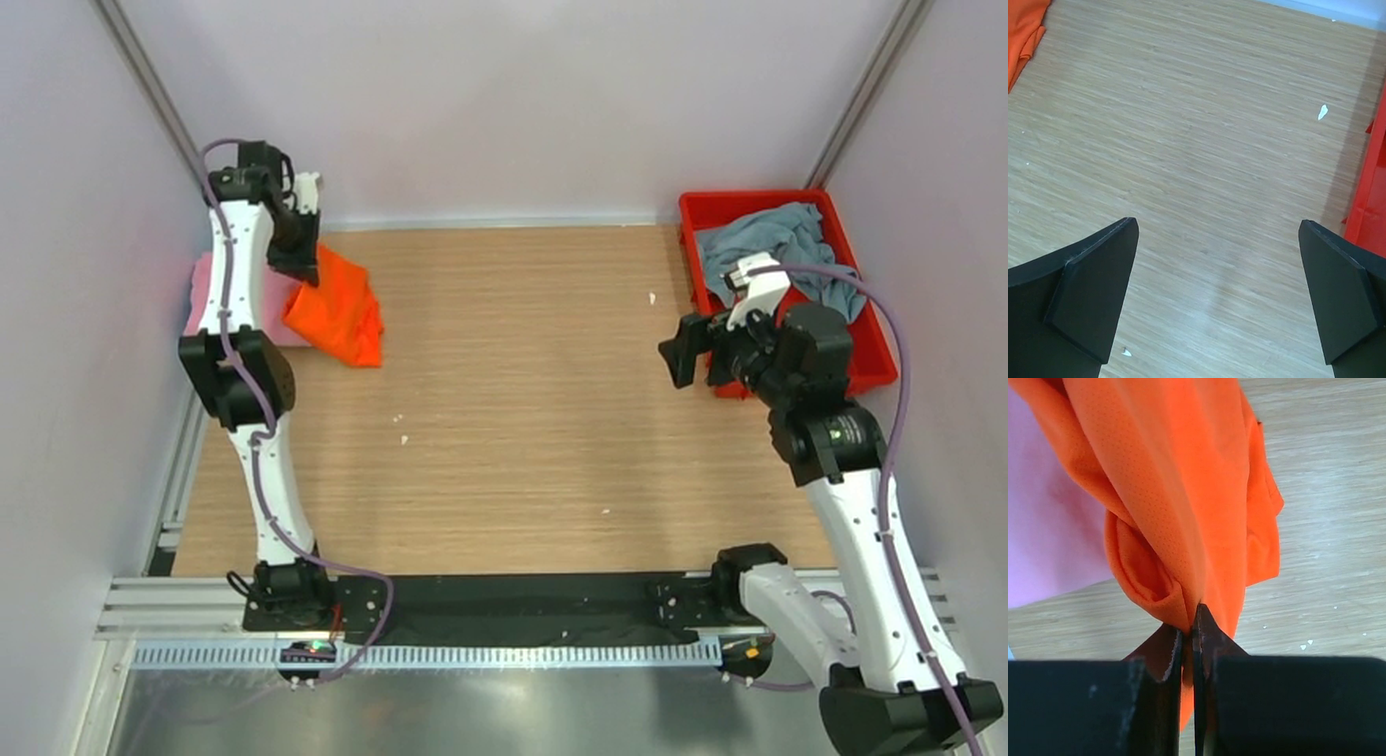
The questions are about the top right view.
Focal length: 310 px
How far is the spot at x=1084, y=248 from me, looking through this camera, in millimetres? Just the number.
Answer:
104
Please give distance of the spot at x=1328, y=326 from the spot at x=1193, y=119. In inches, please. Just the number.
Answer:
16.3
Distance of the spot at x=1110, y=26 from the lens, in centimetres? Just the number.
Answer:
57.4
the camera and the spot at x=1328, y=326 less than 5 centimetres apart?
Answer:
no
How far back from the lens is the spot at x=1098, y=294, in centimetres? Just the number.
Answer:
10.8
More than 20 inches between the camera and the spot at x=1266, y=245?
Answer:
no
